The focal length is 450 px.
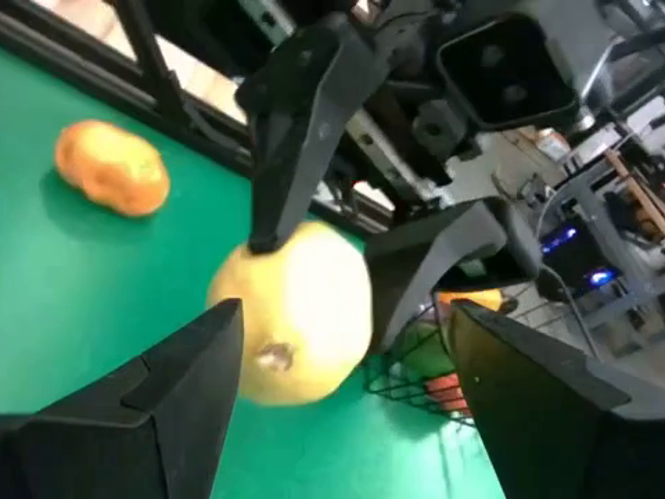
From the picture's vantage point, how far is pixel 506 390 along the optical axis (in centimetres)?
8.3

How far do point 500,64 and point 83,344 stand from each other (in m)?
0.30

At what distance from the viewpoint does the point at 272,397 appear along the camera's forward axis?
12.8 centimetres

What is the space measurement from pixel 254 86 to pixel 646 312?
4.16 meters

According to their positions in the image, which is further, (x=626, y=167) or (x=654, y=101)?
(x=654, y=101)

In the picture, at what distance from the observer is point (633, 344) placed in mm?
3406

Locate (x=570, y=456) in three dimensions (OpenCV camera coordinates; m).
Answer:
(0.035, 0.030, 0.067)

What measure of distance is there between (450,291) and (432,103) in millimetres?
106

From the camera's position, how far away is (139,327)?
33.8 cm

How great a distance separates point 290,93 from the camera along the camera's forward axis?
0.16m

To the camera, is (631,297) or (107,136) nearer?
(107,136)

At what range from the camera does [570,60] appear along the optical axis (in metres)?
0.16

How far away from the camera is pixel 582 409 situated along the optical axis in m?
0.06

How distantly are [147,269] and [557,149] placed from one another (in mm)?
5623

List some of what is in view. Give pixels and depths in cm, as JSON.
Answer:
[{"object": "fruit", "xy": [297, 312], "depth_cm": 12.2}]

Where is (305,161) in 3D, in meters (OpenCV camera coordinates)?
(-0.009, -0.028, 0.142)

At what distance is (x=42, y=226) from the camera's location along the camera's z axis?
1.102 feet

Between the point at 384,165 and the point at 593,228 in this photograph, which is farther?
the point at 593,228
